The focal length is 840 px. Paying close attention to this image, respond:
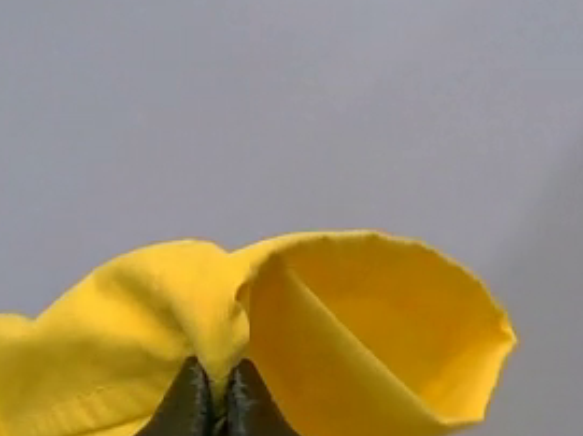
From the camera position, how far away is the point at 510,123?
79.0cm

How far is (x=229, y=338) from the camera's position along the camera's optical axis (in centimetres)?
13.9

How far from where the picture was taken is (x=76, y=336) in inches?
6.60

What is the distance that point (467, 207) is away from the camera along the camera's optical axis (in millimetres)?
817

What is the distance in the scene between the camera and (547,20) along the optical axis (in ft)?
2.505

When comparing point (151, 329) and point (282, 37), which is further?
point (282, 37)

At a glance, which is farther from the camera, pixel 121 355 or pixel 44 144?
pixel 44 144

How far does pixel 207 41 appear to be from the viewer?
861 millimetres

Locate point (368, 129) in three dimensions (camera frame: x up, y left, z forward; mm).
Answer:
(88, -76, 830)

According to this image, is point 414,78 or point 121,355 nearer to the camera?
point 121,355

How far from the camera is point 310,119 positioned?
33.27 inches

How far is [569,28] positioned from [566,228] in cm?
18.2

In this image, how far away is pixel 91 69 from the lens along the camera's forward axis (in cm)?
90.7

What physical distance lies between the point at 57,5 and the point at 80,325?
81.1 cm

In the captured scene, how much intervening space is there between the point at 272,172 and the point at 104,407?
705 mm

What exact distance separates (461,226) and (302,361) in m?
0.675

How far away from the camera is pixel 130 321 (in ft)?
0.535

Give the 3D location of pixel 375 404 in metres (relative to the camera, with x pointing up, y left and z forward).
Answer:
(-0.040, -0.018, 0.176)

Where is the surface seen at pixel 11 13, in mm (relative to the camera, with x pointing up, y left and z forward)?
(233, 318, 925)

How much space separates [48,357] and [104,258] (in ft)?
2.618

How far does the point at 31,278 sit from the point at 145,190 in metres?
0.200
